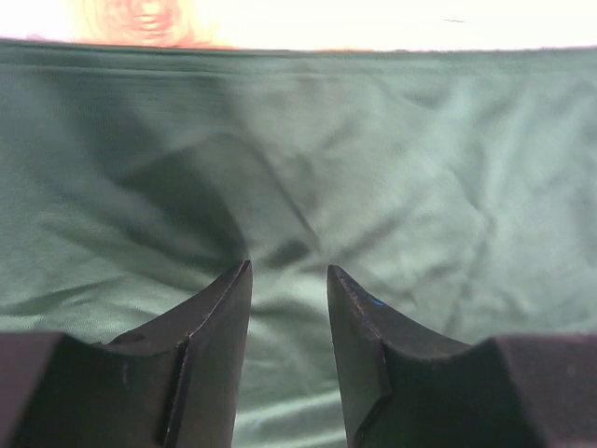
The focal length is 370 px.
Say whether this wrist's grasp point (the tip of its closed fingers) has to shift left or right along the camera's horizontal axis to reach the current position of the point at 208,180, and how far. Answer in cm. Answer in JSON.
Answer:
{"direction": "left", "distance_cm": 2.9}

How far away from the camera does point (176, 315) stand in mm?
90

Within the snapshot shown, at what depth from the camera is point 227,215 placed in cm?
14.2

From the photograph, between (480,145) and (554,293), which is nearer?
(480,145)

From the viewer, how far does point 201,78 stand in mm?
111

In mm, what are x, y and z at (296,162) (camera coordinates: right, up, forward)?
(2, 24, 138)

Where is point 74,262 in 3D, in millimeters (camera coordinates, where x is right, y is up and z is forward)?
(-83, -13, 138)

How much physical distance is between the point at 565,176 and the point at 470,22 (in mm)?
103

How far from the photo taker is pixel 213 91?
0.114 m

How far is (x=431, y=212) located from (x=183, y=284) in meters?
0.115

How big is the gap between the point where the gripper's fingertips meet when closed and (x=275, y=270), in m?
0.014

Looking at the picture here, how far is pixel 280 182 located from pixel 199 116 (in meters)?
0.039

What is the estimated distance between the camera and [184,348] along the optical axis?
0.212 ft

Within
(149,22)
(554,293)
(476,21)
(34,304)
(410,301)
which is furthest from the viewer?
(554,293)

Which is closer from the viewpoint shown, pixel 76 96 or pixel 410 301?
pixel 76 96

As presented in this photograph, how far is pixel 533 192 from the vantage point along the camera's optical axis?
0.178 m

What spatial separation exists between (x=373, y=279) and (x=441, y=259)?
0.038m

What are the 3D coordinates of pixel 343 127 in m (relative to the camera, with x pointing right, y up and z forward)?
(0.019, 0.036, 0.133)

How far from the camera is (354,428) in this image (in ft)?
0.279

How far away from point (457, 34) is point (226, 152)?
0.293ft

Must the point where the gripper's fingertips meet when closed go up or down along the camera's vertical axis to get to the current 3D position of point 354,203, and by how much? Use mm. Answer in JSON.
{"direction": "up", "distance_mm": 28}

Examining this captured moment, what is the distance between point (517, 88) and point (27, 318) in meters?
0.216

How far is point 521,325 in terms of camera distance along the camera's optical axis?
0.245m

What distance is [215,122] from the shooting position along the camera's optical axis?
0.122 meters

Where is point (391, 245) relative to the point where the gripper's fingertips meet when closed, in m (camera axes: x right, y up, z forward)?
(0.049, 0.009, 0.023)

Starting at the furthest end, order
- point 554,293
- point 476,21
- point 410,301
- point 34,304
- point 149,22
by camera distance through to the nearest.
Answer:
point 554,293, point 410,301, point 34,304, point 476,21, point 149,22

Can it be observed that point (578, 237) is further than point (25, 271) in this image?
Yes
